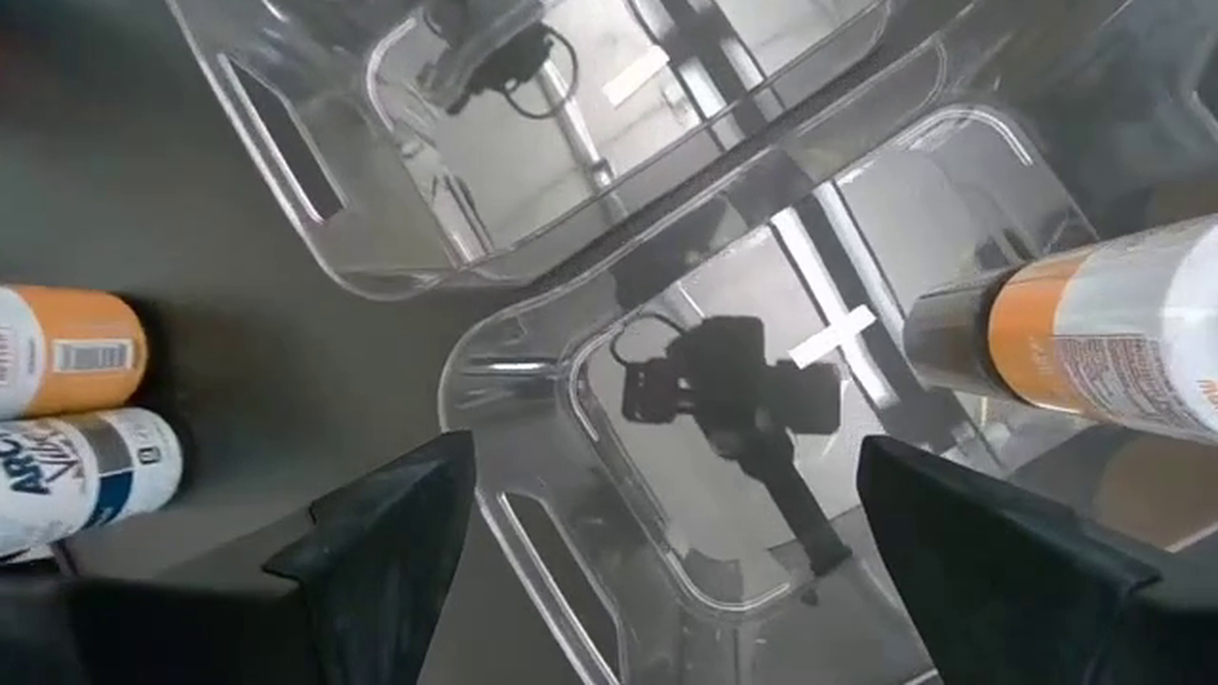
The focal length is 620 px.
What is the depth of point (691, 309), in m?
0.290
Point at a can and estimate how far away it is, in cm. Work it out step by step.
Location: (90, 465)
Edge pixels: (81, 415), (93, 525)
Size in pixels = √((93 − 81)² + (525 − 415)²) = 111 px
Physical size ≈ 5.4 cm
Depth = focal length × physical size / size in pixels = 620 × 5.4 / 111 = 30.2 cm
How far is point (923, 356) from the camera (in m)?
0.270
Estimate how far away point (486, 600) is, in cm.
31.5
